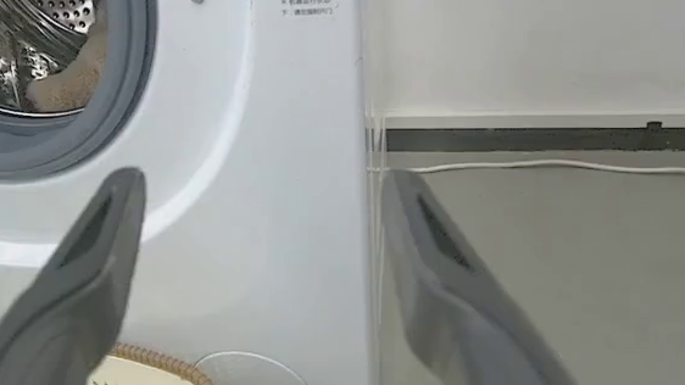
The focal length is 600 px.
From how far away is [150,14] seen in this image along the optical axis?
36.9cm

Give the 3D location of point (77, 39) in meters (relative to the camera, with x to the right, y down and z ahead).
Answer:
(-0.226, -0.131, 0.472)

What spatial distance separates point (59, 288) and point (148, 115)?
354mm

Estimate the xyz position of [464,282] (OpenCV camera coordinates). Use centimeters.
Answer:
(1.7, 1.3, 9.1)

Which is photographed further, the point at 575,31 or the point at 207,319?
the point at 575,31

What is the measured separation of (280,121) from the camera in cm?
38.0

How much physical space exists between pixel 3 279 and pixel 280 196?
28.9 cm

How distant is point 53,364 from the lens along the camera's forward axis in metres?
0.069

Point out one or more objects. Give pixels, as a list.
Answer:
- cable [640, 169]

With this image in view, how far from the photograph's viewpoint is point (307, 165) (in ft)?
1.307

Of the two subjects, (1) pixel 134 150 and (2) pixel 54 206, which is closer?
(1) pixel 134 150

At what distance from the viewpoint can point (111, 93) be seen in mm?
397

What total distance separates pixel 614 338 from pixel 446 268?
0.699 m

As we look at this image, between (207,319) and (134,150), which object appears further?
(207,319)

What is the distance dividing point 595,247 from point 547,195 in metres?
0.115

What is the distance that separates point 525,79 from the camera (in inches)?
36.52

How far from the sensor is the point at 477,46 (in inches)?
35.58

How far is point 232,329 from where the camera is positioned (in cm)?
50.8
